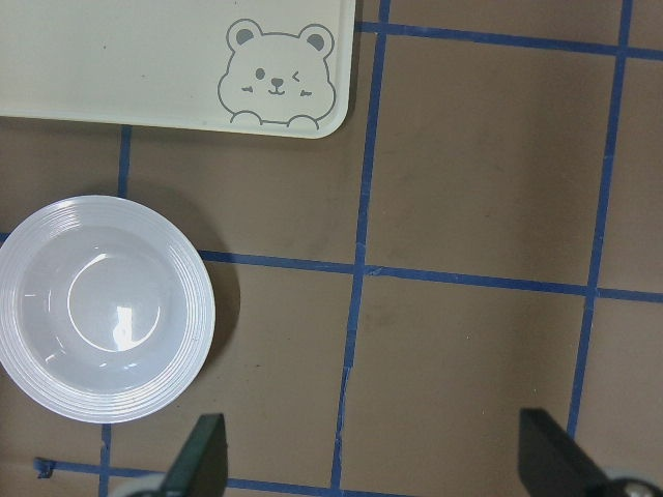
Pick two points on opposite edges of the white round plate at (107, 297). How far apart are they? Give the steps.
Physical size ~ 22.1 cm
Edges: (107, 197), (107, 421)
Apparent size = 421 - 197 = 224 px
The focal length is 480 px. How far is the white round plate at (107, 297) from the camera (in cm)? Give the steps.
Depth = focal length * physical size / apparent size = 480 * 22.1 / 224 = 47.4 cm
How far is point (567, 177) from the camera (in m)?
0.48
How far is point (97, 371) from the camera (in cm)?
48.8
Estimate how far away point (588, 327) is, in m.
0.49
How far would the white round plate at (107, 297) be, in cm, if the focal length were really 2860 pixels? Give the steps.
Depth = focal length * physical size / apparent size = 2860 * 22.1 / 224 = 282.2 cm
